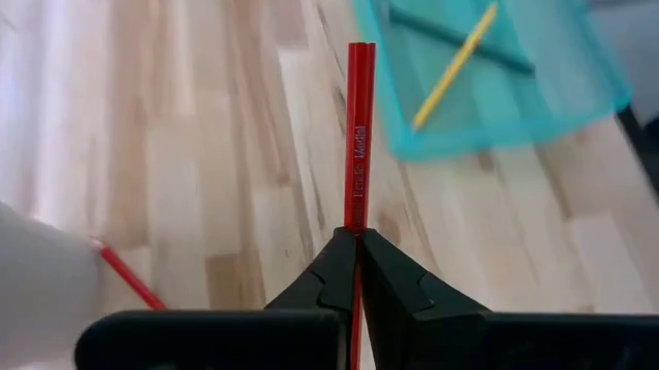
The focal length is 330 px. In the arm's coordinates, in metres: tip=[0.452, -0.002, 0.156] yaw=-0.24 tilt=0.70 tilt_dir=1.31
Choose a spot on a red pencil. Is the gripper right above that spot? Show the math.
Red pencil: at (358, 134)
Going straight down, the gripper lands at: (342, 283)
Gap right in the picture ≈ -0.003 m
Gap up in the picture ≈ 0.028 m
Picture right, in the arm's axes = (cos(yaw), sin(yaw)) = (cos(-0.24), sin(-0.24)) = (0.971, -0.238)
Picture up, in the arm's axes = (-sin(yaw), cos(yaw)) = (0.238, 0.971)
Move = gap right × picture right + gap up × picture up = -0.003 × (0.971, -0.238) + 0.028 × (0.238, 0.971) = (0.004, 0.028) m
Goal = tip + move = (0.452, -0.002) + (0.004, 0.028) = (0.456, 0.026) m
Distance to move = √(0.004² + 0.028²) = 0.028 m
Lined up (within 0.02 m)? 0.028 ≥ 0.02, so no
